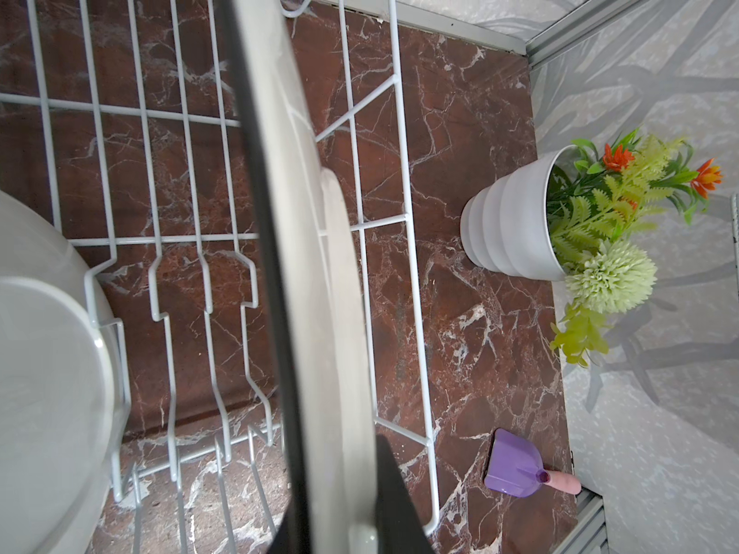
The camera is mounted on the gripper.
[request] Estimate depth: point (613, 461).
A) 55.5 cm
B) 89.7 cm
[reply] A
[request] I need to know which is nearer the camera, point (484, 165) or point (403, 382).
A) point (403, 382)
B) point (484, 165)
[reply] A
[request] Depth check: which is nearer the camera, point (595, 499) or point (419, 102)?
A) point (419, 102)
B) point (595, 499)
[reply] A
